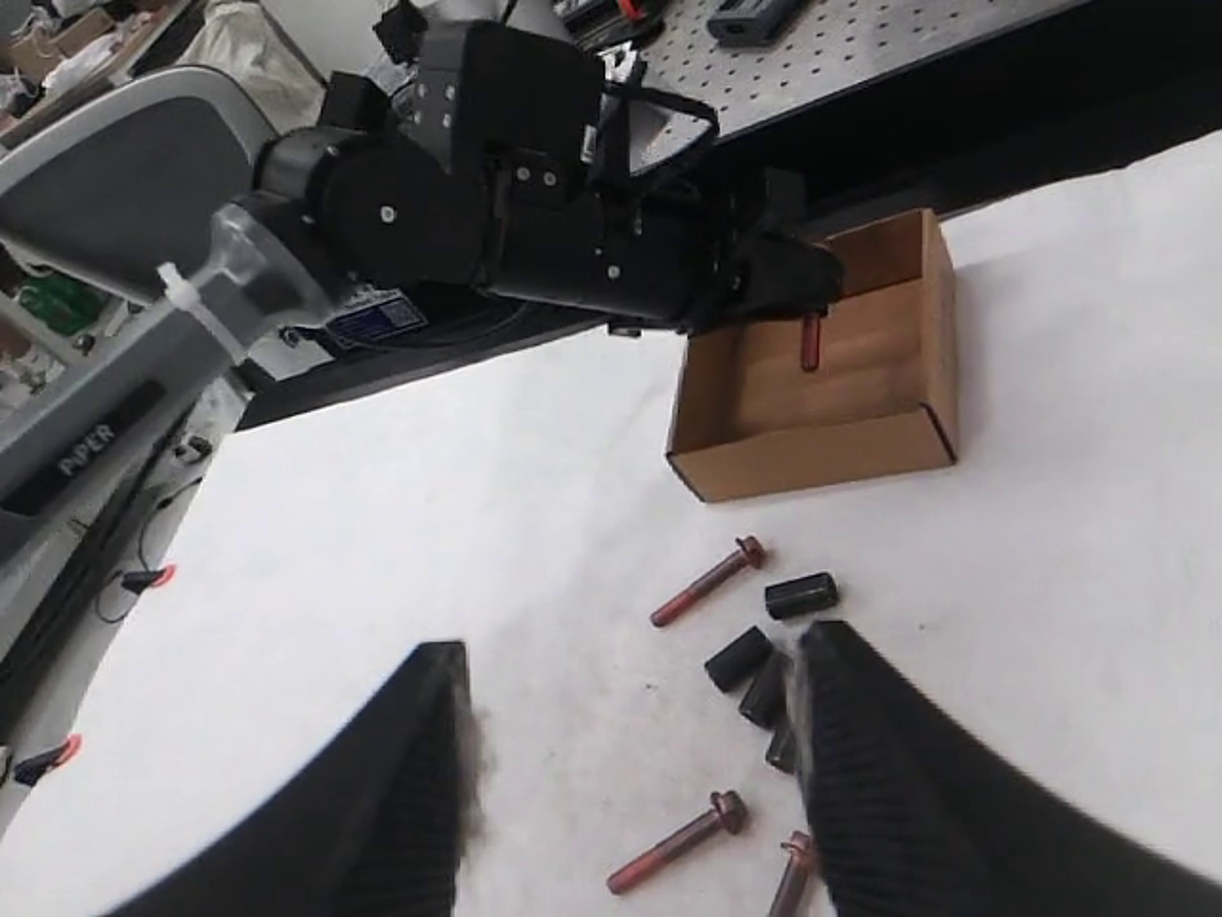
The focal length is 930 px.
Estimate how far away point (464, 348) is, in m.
0.81
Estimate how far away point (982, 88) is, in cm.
62.9
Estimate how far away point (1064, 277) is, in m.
0.52
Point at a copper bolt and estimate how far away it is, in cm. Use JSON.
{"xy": [804, 870], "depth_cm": 39.0}
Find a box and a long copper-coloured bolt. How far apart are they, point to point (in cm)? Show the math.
Box: at (884, 383), depth: about 53.7 cm
Long copper-coloured bolt: at (749, 554), depth: about 49.7 cm
Gap across the image: about 12.5 cm
Depth gap = 53.7 - 49.7 = 4.0 cm
Distance = sqrt(gap across the image^2 + depth gap^2) = sqrt(12.5^2 + 4.0^2) = 13.1 cm
